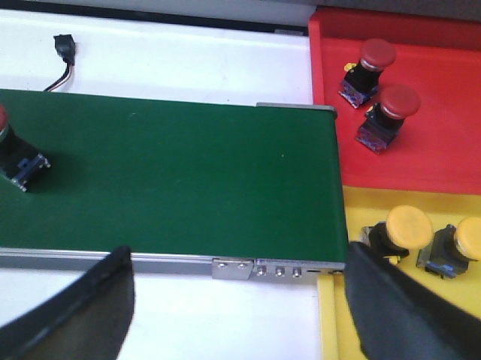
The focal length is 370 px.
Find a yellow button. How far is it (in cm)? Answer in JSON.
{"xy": [408, 225], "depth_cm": 30.0}
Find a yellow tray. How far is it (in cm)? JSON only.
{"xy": [368, 205], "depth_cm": 38.2}
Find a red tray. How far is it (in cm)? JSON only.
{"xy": [434, 153], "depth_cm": 41.9}
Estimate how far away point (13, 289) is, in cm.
33.0
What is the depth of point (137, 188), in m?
0.308
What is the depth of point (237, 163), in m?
0.326
